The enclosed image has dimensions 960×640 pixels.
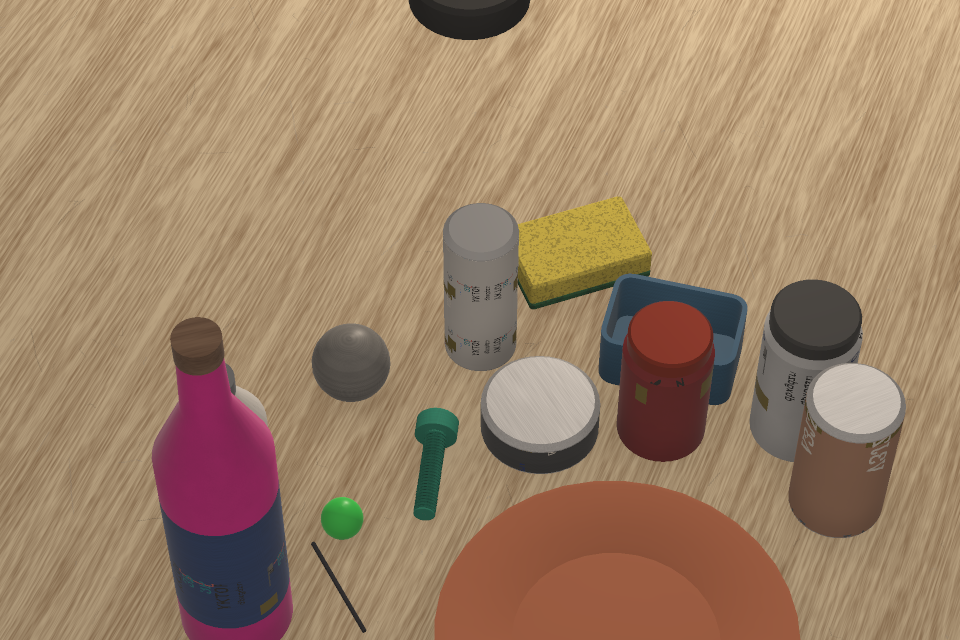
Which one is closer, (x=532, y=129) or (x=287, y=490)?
(x=287, y=490)

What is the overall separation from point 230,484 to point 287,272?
1.260ft

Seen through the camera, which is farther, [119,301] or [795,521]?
[119,301]

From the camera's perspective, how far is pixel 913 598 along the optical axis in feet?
5.246

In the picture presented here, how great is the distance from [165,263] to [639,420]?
0.398 meters

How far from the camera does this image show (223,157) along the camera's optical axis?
1.852m

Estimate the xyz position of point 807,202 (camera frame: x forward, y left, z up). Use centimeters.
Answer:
(182.4, -25.5, 9.2)

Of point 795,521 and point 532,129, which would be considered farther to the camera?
point 532,129

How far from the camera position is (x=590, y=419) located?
1650 millimetres

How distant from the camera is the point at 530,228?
1.770 meters

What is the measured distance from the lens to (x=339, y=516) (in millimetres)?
1607

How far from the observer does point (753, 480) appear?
1660mm

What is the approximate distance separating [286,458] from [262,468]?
23.9 centimetres

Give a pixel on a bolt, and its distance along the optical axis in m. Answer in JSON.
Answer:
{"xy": [434, 442], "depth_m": 1.653}

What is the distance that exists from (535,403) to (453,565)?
138mm

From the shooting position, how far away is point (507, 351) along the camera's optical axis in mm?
1711

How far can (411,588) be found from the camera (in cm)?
160.3

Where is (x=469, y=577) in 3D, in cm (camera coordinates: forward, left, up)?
(159.2, 0.7, -17.5)

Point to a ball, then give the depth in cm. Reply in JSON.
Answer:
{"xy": [350, 362], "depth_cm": 166.0}
